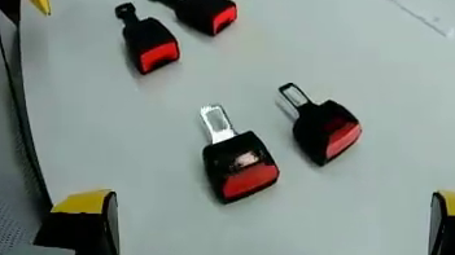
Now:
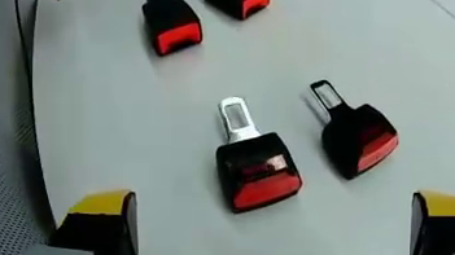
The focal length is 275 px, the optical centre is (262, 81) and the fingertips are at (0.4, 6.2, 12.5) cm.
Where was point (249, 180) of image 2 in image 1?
[233, 174]
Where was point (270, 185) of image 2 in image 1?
[252, 177]
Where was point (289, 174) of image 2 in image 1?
[267, 165]
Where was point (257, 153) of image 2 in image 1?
[238, 150]
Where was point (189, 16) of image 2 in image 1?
[166, 36]
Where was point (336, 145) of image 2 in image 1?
[306, 138]
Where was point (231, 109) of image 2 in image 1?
[211, 115]
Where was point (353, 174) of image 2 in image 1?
[324, 161]
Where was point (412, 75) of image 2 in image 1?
[373, 72]
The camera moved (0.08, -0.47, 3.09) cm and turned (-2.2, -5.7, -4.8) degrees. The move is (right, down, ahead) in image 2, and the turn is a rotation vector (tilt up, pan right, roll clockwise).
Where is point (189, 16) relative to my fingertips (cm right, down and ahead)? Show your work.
Same point in image 1: (166, 36)
Lens distortion: too large to triangulate
Depth by eye ≈ 26.3 cm
Right of the camera ≈ -7.3 cm
Down from the camera ≈ -6.5 cm
Offset = (right, down, depth) - fingertips = (-7.3, -6.5, 26.3) - (0.4, 6.2, 12.5) = (-7.7, -12.7, 13.8) cm
Would the fingertips close on that exact spot? no
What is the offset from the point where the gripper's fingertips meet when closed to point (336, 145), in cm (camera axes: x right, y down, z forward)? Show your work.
Same point in image 1: (306, 138)
Lens distortion: too large to triangulate
Depth by eye ≈ 20.2 cm
Right of the camera ≈ 5.7 cm
Down from the camera ≈ 5.0 cm
Offset = (right, down, depth) - fingertips = (5.7, 5.0, 20.2) - (0.4, 6.2, 12.5) = (5.3, -1.2, 7.7) cm
Would the fingertips close on that exact spot? no
